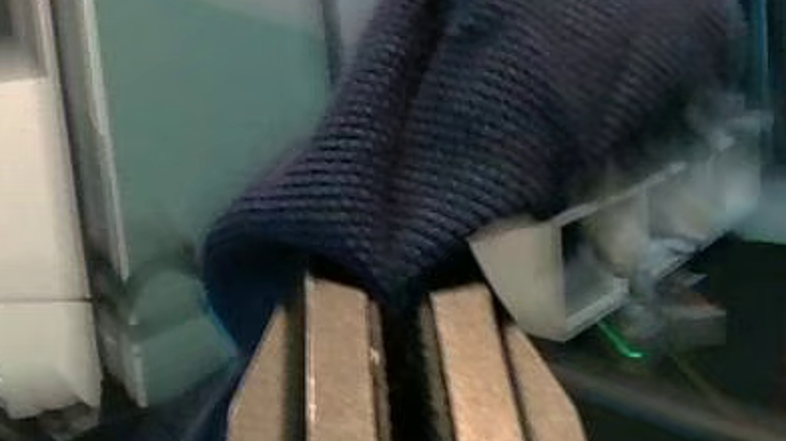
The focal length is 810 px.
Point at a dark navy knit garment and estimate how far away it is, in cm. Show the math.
Pixel: (502, 73)
Opposite edges: (371, 23), (517, 213)
Size in the image = √((517 - 371)² + (213 - 23)²) = 240 px
Physical size ≈ 2.8 cm
Depth = focal length · physical size / size in the image = 810 · 2.8 / 240 = 9.4 cm
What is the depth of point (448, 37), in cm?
9.6
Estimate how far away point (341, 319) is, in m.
0.08
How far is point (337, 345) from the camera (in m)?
0.07
